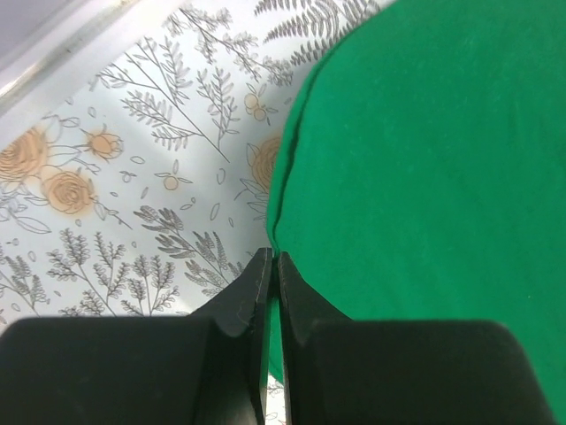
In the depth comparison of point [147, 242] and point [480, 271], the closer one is point [147, 242].
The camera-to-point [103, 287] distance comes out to 0.23 m.
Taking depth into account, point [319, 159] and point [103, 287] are 0.17 m apart.
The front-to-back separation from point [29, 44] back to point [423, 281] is 0.06 m.
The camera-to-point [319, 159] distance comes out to 0.25 m.
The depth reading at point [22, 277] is 0.22 m.
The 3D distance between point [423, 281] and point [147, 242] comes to 0.21 m.
